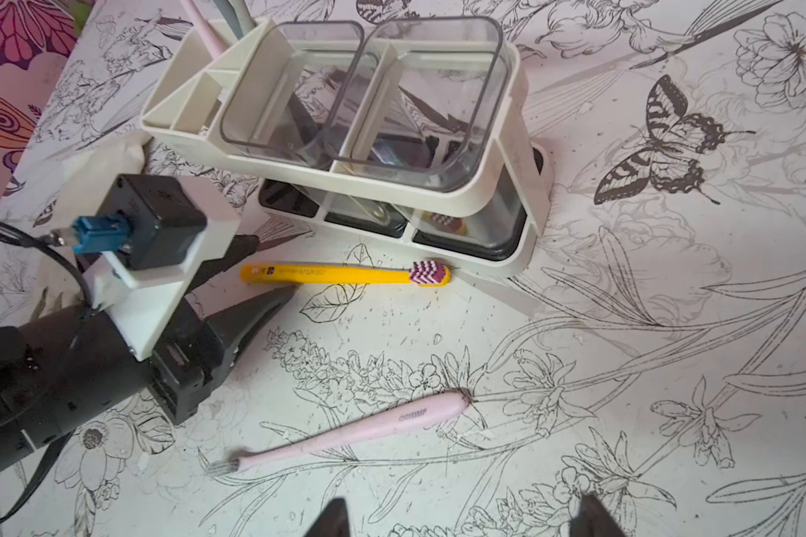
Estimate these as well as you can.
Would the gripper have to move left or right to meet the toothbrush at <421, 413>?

left

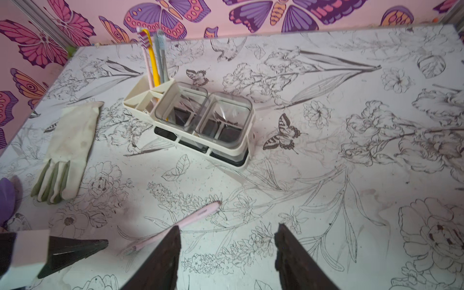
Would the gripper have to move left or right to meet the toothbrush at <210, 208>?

left

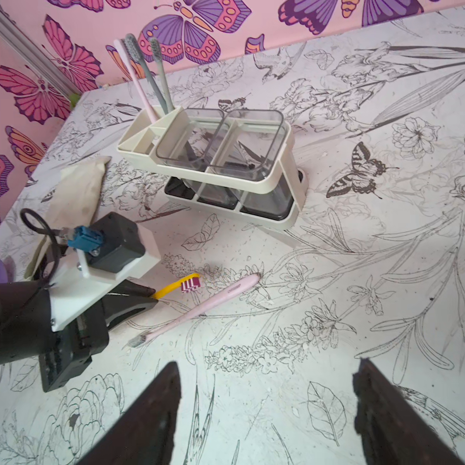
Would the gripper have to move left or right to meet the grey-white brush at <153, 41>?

left

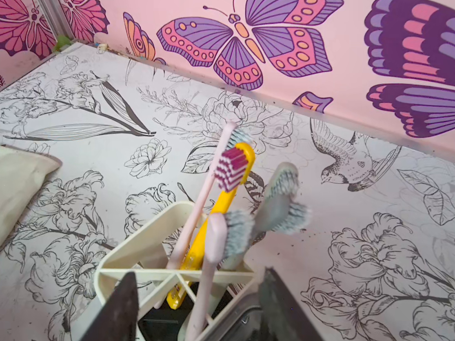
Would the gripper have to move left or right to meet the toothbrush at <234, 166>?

right

